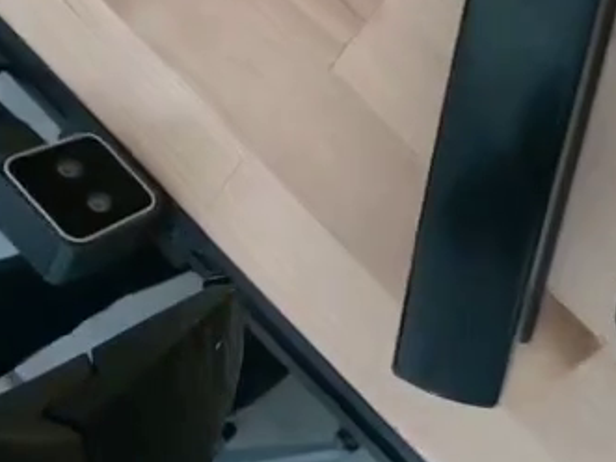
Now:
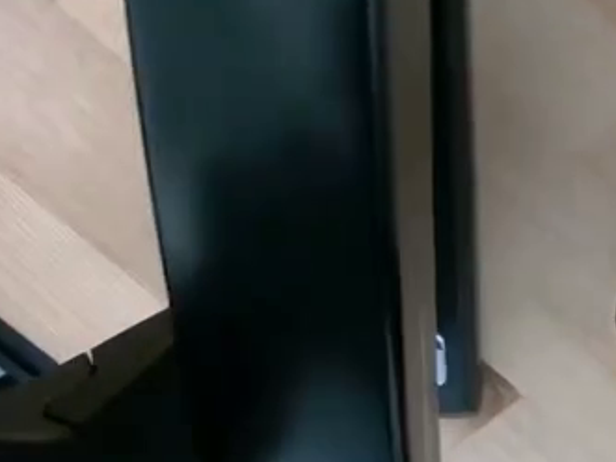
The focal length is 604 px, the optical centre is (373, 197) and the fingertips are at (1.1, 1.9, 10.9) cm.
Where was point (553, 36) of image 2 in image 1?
out of view
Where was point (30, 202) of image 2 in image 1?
[284, 191]
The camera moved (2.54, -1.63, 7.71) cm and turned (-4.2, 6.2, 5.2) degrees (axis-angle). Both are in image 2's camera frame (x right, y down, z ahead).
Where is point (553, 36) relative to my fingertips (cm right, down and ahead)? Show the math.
In image 1: out of view, so can't triangulate
Depth: about 10.2 cm
Right of the camera = (x - centre x) * depth / focal length = (553 - 373) * 10.2 / 604 = 3.0 cm
Down from the camera = (y - centre y) * depth / focal length = (36 - 197) * 10.2 / 604 = -2.7 cm
Offset = (right, down, depth) - fingertips = (3.0, -2.7, 10.2) - (1.1, 1.9, 10.9) = (1.9, -4.6, -0.7) cm
Between the fingers? no
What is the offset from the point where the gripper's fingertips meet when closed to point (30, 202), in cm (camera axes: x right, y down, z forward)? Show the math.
In image 1: (284, 191)
Lens distortion: small
Corrected for the turn = (284, 191) rotated by (4.2, -6.2, -5.2) degrees = (213, 157)
Disparity in x = 213 - 30 = 183 px
Pixels from centre = 213 - 373 = -160 px
Depth = (focal length * move right - pixels from centre * move ahead) / disparity = (604 * 2.54 - (-160) * 7.71) / 183 = (1534.16 - (-1233.6)) / 183 = 2767.76 / 183 = 15.1 cm
Right of the camera = (x - centre x) * depth / focal length = (30 - 373) * 15.1 / 604 = -8.6 cm
Down from the camera = (y - centre y) * depth / focal length = (202 - 197) * 15.1 / 604 = 0.1 cm
Offset = (right, down, depth) - fingertips = (-8.6, 0.1, 15.1) - (1.1, 1.9, 10.9) = (-9.7, -1.8, 4.2) cm
Between the fingers? no
